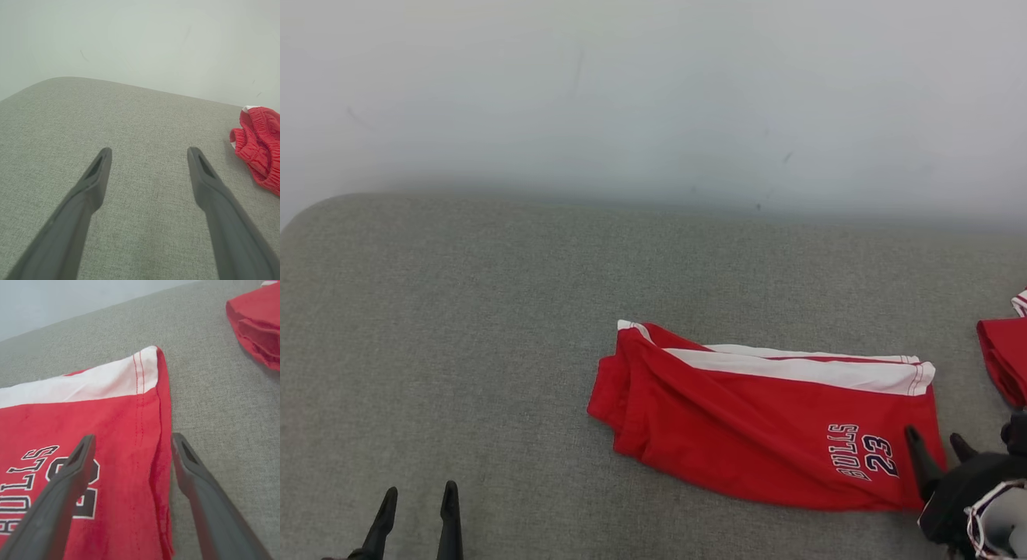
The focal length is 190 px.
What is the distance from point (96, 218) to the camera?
0.587 ft

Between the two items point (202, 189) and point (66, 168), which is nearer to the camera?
point (202, 189)

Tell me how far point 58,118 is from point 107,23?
1.361 ft

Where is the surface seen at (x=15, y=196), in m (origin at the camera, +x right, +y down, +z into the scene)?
(-0.128, 0.058, 0.189)

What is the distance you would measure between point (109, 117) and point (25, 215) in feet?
0.60

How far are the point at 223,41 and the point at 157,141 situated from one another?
0.45 m

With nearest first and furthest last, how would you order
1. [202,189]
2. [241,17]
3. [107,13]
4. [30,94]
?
[202,189]
[30,94]
[241,17]
[107,13]

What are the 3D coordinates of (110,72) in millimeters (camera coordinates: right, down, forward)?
(-98, -228, 639)

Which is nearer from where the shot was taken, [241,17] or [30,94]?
[30,94]

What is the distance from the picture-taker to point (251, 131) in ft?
0.84

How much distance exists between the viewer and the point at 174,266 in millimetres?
154

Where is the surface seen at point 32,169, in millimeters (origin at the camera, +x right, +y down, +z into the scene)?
(-124, 34, 217)

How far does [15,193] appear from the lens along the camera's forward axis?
192 mm

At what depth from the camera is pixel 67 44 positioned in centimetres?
61.3

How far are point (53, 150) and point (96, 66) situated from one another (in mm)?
472

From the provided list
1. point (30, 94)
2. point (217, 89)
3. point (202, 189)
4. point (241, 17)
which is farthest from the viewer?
point (217, 89)

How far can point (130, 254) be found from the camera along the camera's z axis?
0.16m

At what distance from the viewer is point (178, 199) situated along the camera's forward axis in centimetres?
20.1

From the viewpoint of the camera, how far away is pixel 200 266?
154mm

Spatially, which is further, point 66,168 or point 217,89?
point 217,89

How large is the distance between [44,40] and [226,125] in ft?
2.05

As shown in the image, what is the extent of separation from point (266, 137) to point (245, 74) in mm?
426

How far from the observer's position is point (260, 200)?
0.21m
